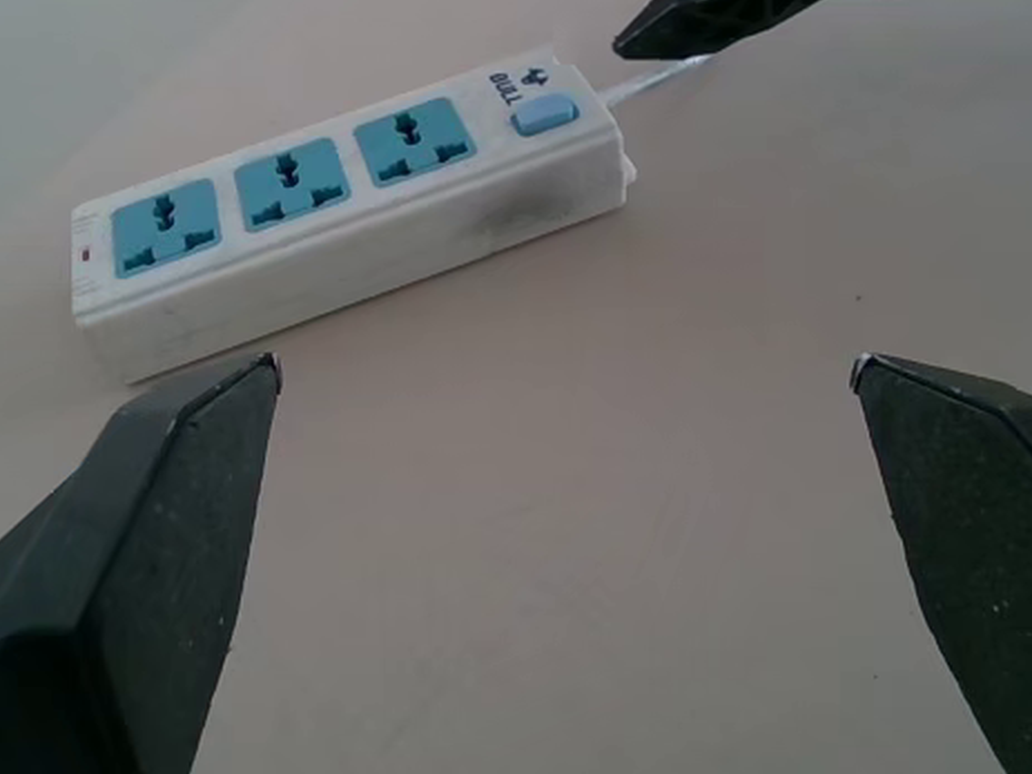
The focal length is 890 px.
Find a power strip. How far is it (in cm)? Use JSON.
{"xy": [221, 253], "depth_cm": 26.8}
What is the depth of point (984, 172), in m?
0.275
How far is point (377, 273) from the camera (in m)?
0.279
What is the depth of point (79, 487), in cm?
6.8
